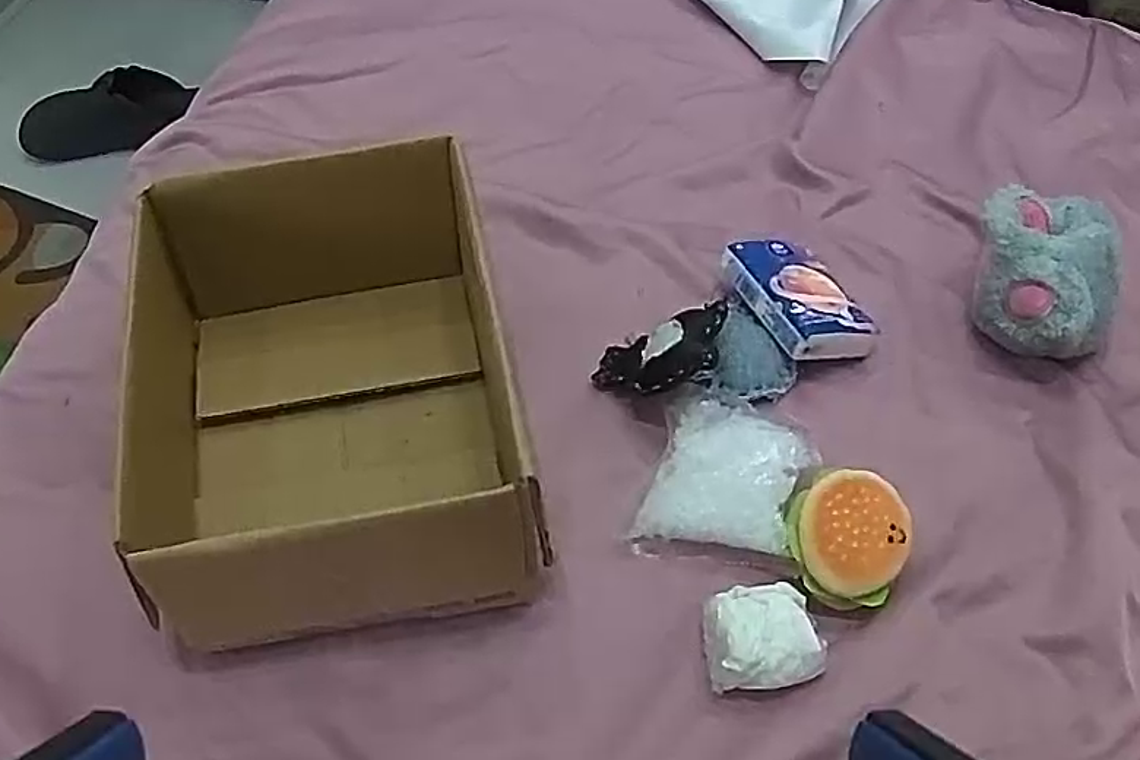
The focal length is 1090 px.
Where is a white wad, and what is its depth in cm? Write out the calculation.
Location: (762, 637)
Edges: (702, 643), (818, 634)
Apparent size = sqrt((818 - 702)^2 + (643 - 634)^2) = 116 px
True size ≈ 4.5 cm
Depth = focal length * true size / apparent size = 1090 * 4.5 / 116 = 42.3 cm
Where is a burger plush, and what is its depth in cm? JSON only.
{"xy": [849, 535], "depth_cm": 41.6}
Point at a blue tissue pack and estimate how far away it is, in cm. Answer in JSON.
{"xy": [798, 301], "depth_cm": 47.9}
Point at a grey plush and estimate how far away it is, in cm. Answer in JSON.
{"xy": [1047, 276], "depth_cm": 44.4}
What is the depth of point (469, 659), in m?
0.434
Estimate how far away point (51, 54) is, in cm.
143.3
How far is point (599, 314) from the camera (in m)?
0.524
